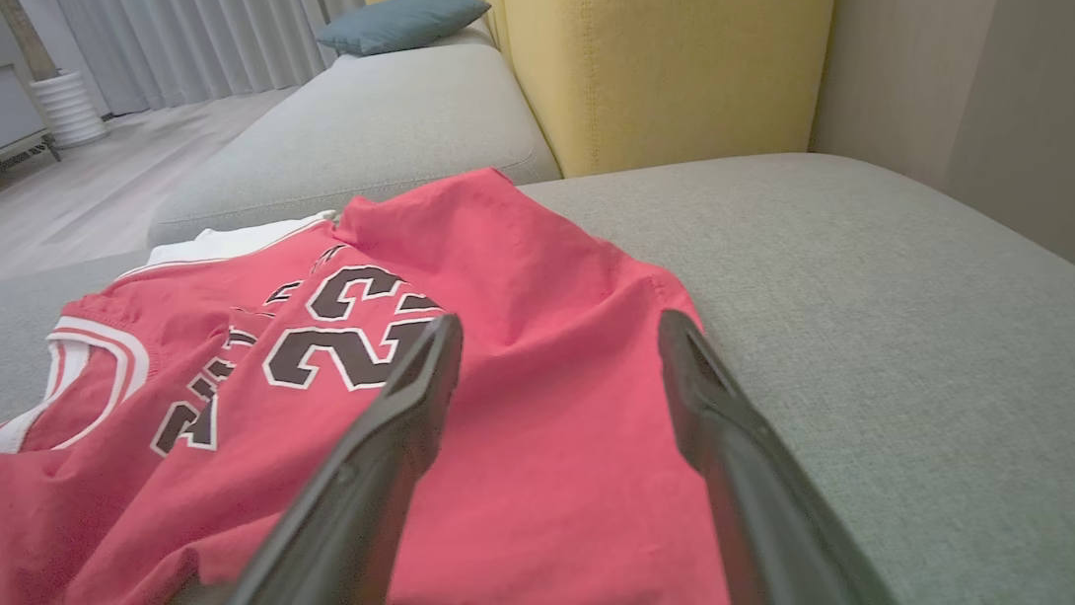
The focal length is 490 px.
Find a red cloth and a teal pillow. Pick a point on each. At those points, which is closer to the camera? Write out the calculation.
Red cloth: at (155, 475), depth ~ 18.7 cm
Teal pillow: at (400, 24), depth ~ 152.4 cm
Depths: 18.7 < 152.4
Closer to the camera: red cloth
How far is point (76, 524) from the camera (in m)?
0.175
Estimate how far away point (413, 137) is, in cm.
69.0
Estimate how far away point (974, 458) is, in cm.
18.6
